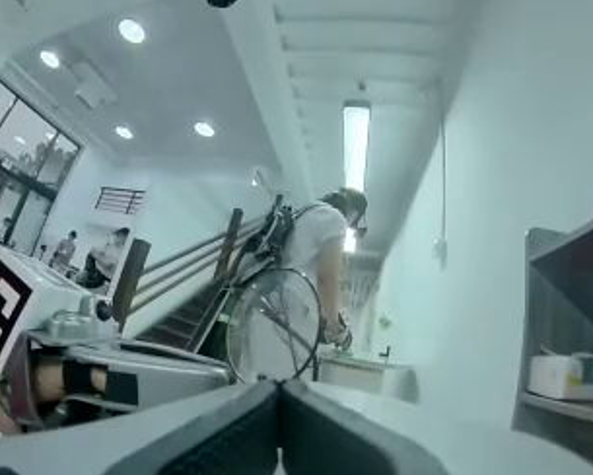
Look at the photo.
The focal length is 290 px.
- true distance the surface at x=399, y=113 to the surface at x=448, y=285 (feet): 5.3
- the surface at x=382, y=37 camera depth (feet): 5.5
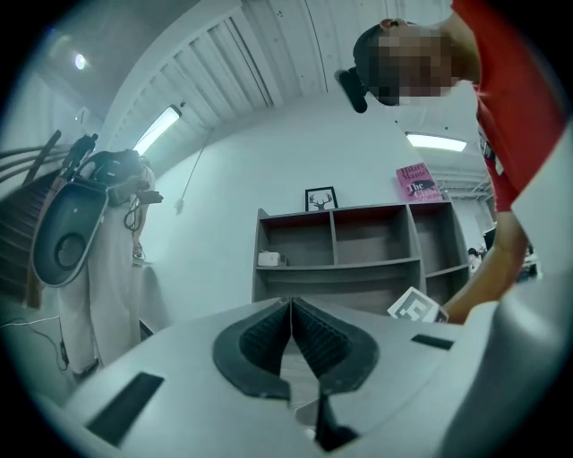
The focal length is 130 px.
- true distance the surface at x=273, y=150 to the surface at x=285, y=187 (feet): 1.3
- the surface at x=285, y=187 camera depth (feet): 2.6
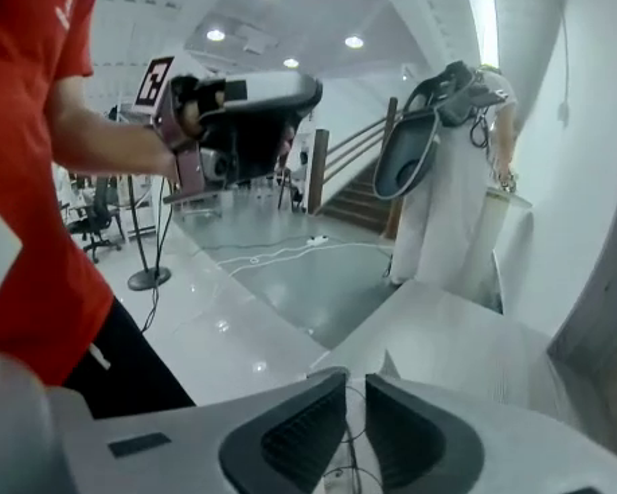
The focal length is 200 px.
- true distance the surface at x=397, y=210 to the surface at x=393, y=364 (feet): 7.7
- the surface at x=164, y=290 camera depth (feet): 5.2
